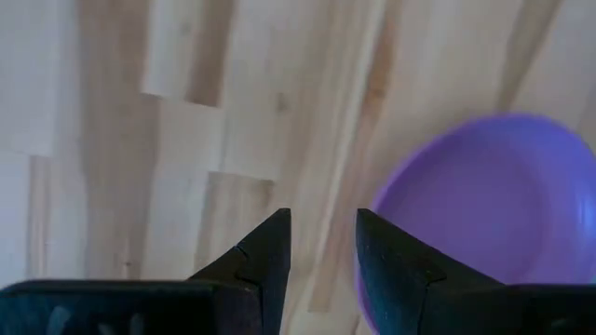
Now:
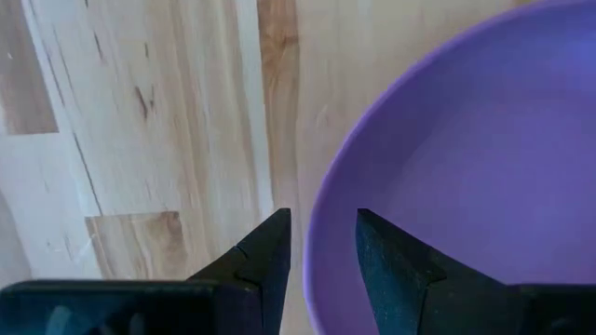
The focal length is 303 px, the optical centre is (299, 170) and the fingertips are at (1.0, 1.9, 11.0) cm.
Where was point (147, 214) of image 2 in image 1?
[253, 178]
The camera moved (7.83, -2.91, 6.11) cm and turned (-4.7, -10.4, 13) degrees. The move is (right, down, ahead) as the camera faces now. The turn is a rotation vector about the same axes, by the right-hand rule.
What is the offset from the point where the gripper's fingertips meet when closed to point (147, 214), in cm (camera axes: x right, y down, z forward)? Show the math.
In image 1: (253, 178)
Lens distortion: small
With the camera's turn undone = (253, 178) rotated by (4.7, 10.4, -13) degrees = (308, 157)
Parallax in x = 308 - 147 = 161 px
Pixels from centre = 308 - 299 = 9 px
Depth = (focal length * move right - pixels from centre * move ahead) / parallax = (303 * 7.83 - 9 * 6.11) / 161 = (2372.49 - 54.99) / 161 = 2317.5 / 161 = 14.4 cm
Right of the camera = (x - centre x) * depth / focal length = (147 - 299) * 14.4 / 303 = -7.2 cm
Down from the camera = (y - centre y) * depth / focal length = (214 - 170) * 14.4 / 303 = 2.1 cm
Offset = (right, down, depth) - fingertips = (-7.2, 2.1, 14.4) - (1.0, 1.9, 11.0) = (-8.2, 0.2, 3.4) cm
Between the fingers? no
